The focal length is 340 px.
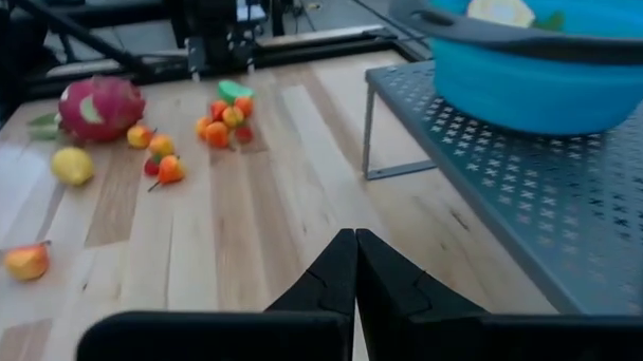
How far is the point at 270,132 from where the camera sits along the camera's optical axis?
1.694 ft

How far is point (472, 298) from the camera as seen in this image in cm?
29.6

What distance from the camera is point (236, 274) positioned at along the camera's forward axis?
325mm

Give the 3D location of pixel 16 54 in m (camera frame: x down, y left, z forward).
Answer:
(-0.229, 0.553, 0.621)

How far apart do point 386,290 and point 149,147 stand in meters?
0.469

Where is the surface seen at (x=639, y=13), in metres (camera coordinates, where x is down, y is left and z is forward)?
(-0.129, -0.245, 0.262)

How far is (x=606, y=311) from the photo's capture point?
5.59 inches

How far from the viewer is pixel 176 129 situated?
0.534 metres

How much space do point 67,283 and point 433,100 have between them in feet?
1.237

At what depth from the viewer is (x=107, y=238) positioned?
36.6 cm

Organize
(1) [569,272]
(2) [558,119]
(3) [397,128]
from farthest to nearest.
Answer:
1. (3) [397,128]
2. (2) [558,119]
3. (1) [569,272]

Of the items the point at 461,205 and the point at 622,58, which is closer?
the point at 622,58

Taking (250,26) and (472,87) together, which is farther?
(250,26)

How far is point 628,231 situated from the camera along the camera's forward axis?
0.174 m

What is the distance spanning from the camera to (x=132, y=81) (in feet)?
2.129

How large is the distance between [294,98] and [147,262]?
0.366 meters

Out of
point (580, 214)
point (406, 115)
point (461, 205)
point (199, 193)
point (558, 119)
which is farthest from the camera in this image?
point (199, 193)

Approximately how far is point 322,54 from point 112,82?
1.346 feet

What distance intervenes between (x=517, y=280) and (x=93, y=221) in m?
0.447

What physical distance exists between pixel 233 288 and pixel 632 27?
15.42 inches

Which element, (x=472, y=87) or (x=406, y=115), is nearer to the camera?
(x=472, y=87)

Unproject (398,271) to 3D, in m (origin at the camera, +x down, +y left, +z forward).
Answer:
(0.019, -0.016, 0.072)

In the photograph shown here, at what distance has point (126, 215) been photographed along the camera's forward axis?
1.280 ft
